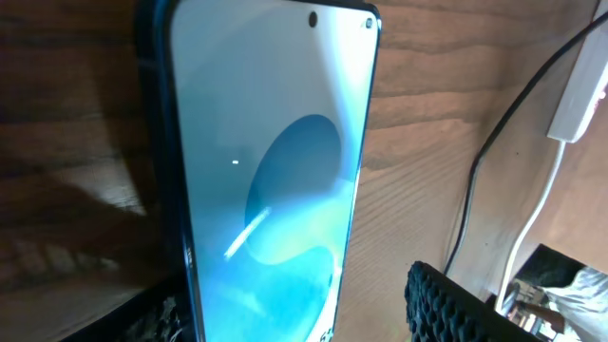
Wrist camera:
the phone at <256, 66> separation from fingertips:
64 millimetres
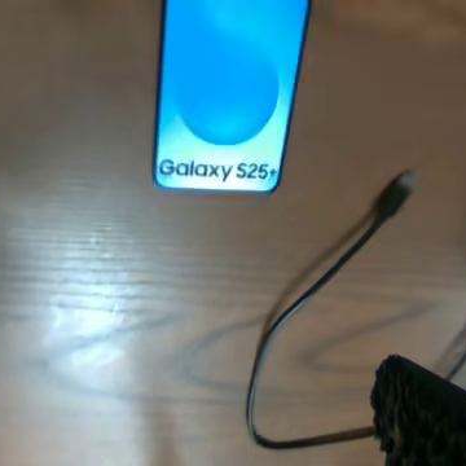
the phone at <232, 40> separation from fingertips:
177 millimetres
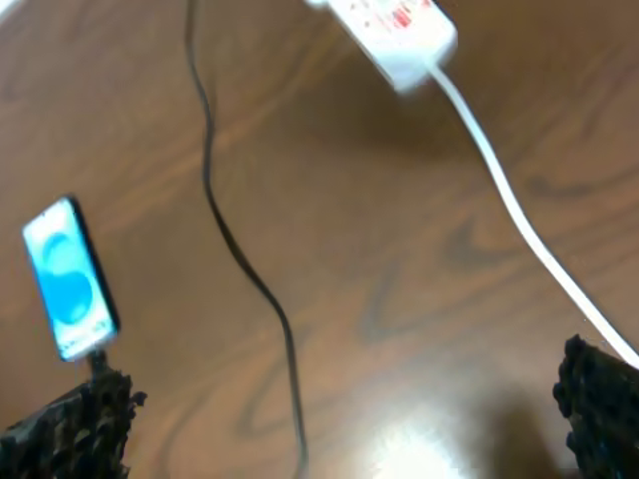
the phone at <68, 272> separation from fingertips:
431 millimetres
